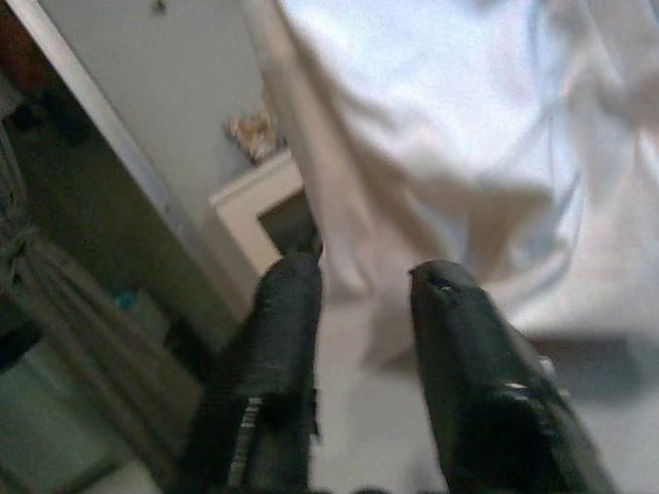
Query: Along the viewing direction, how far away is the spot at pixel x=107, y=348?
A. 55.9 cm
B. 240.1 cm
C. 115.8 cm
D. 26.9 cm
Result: C
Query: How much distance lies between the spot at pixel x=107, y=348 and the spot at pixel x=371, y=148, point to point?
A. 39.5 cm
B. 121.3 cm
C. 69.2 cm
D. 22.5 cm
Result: B
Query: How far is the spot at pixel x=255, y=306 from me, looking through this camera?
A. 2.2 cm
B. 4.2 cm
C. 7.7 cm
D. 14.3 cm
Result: C
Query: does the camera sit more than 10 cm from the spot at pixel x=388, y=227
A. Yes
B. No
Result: A
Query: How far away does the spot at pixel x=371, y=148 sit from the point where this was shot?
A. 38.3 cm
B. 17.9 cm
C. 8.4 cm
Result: B
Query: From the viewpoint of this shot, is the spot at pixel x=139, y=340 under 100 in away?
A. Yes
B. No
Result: A
